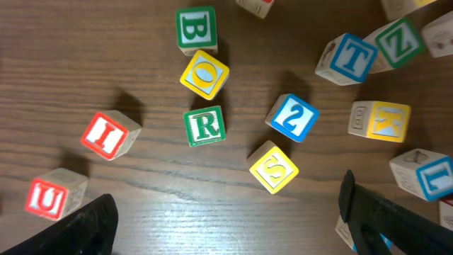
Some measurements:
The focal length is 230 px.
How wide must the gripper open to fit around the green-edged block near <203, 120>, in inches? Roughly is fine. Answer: For the green-edged block near <203, 120>, the width is 1 inch.
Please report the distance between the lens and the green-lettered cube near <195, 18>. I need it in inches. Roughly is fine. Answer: The green-lettered cube near <195, 18> lies at roughly 7 inches from the camera.
